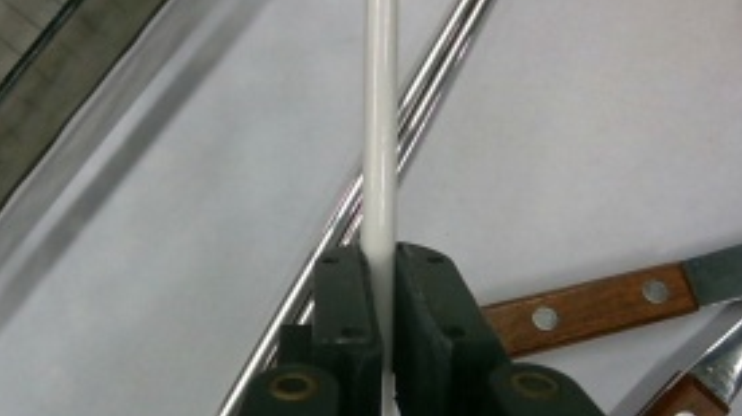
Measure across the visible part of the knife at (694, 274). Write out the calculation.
Real span ≈ 1.3 cm
Edges: (690, 257), (702, 307)
Apparent span = √((702 − 690)² + (307 − 257)²) = 51 px
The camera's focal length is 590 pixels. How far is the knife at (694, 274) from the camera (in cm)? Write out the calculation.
Depth = focal length × real span / apparent span = 590 × 1.3 / 51 = 15.0 cm
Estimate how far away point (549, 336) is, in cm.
14.7
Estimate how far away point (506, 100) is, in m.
0.164
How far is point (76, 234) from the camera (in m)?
0.175
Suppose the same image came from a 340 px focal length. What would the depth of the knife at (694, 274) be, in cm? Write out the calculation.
Depth = focal length × real span / apparent span = 340 × 1.3 / 51 = 8.7 cm
